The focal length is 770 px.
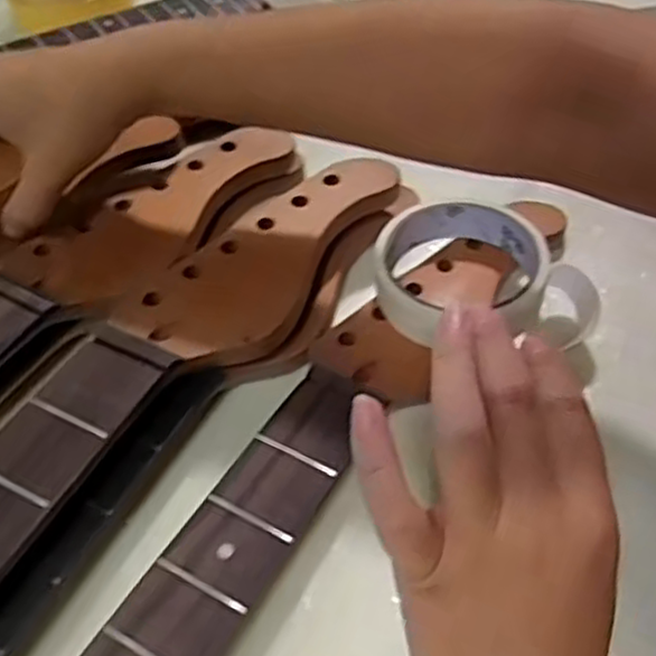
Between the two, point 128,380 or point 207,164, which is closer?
point 128,380

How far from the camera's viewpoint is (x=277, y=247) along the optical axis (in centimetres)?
39.9

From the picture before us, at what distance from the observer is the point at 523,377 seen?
0.795ft

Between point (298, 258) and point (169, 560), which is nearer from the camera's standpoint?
point (169, 560)

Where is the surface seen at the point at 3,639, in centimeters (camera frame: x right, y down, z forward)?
(-12.0, 11.6, 29.5)

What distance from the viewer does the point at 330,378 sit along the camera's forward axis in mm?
362

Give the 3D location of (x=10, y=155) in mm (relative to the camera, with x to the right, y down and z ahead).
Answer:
(-156, -86, 392)

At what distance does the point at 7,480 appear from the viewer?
30.9 centimetres

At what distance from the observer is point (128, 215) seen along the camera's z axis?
0.424 metres

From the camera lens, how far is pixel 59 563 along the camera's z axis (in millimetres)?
313

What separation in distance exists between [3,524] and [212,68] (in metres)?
0.208

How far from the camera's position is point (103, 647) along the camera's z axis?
0.291 metres

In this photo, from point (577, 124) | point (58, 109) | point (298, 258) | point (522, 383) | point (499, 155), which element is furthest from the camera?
point (298, 258)

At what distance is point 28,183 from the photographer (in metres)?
0.372

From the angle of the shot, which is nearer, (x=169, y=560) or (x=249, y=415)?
(x=169, y=560)

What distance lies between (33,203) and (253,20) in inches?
5.42

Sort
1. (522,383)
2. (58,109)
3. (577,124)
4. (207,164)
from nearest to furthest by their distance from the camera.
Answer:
1. (522,383)
2. (577,124)
3. (58,109)
4. (207,164)

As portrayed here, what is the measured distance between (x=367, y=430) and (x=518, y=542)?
5.7 cm

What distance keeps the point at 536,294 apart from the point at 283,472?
149 mm

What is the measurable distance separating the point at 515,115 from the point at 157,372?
0.185 meters

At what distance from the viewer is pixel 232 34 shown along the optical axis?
341mm

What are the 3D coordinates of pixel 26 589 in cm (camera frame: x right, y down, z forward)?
(-11.6, 10.1, 30.7)

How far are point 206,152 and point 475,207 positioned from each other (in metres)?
0.160
